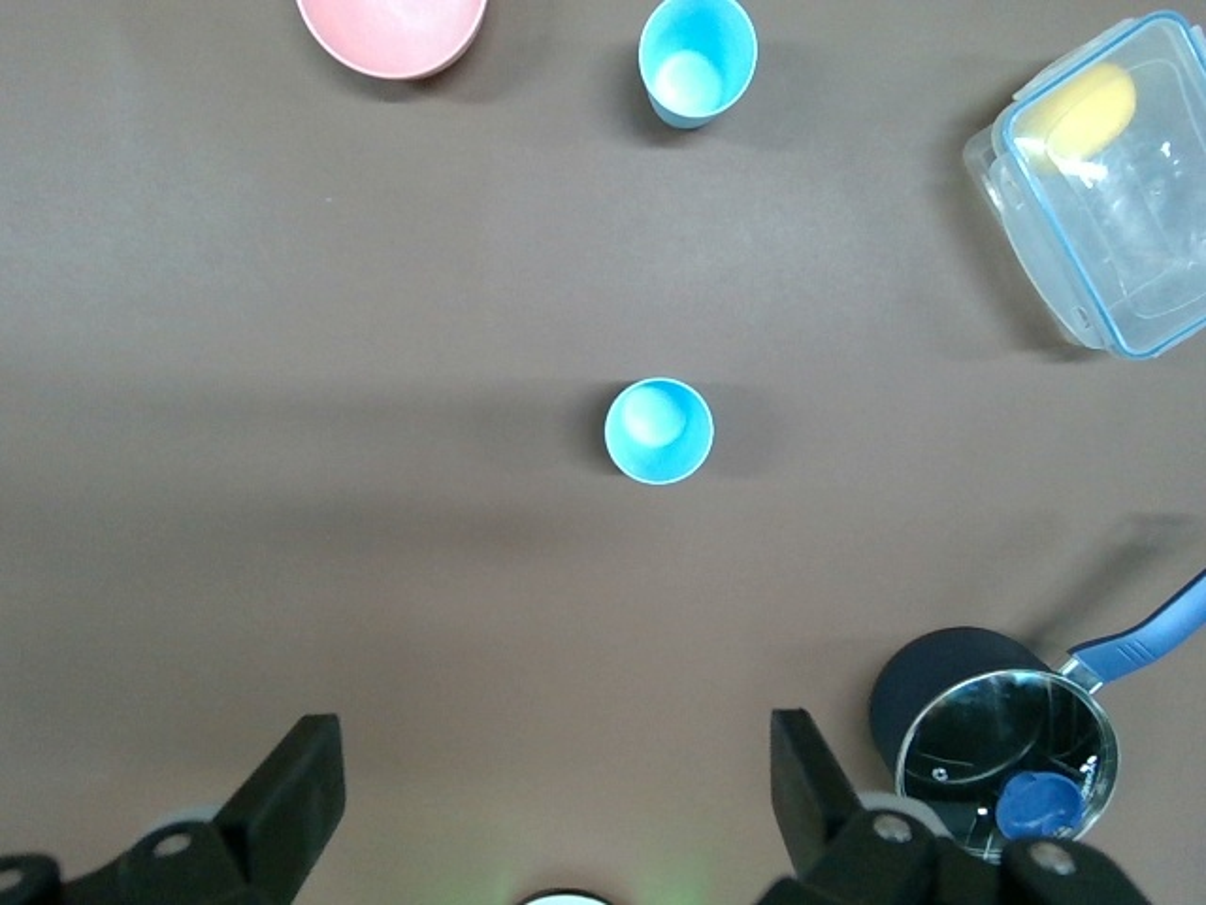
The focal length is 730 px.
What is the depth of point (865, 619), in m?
0.634
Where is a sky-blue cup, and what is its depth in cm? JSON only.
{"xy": [698, 55], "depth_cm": 53.6}
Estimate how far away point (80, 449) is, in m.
0.615
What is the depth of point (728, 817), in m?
0.679
